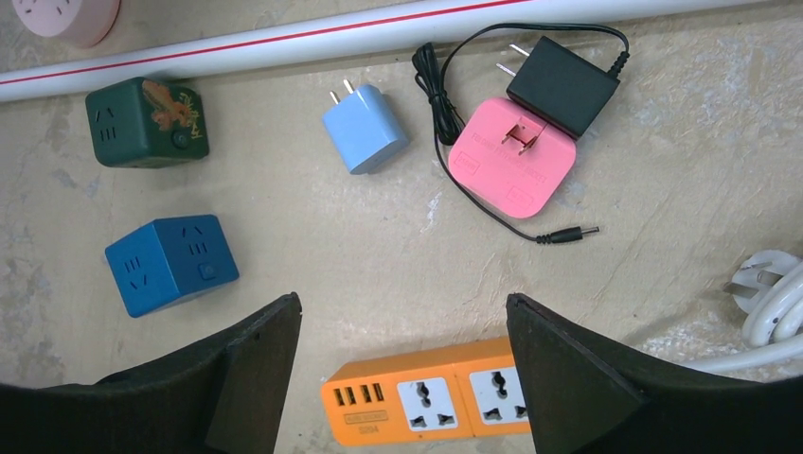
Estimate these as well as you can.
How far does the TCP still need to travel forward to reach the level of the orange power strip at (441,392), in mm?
20 mm.
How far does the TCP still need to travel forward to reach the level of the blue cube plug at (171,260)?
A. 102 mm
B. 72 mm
A. 102 mm
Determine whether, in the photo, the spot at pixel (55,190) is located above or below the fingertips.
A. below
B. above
B. above
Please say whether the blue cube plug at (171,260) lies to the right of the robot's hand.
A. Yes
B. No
B. No
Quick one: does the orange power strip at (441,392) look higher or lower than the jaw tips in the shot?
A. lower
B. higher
A. lower
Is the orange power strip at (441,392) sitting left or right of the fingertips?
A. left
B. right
B. right
